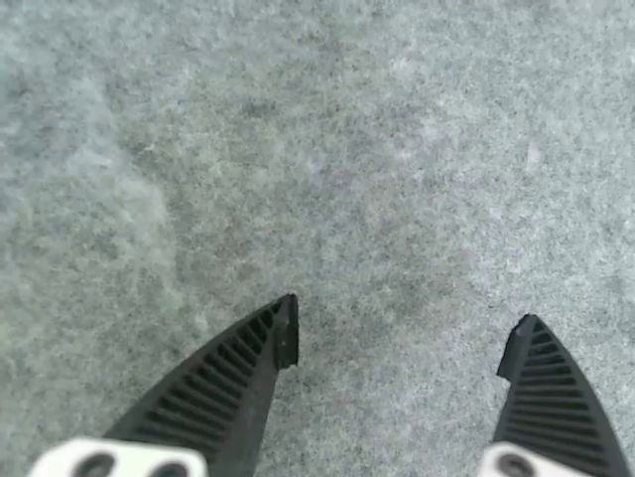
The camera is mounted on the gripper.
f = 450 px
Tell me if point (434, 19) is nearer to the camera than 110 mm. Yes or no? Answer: no
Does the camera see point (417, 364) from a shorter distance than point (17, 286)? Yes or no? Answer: no
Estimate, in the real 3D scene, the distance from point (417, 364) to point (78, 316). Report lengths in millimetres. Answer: roughly 103 mm
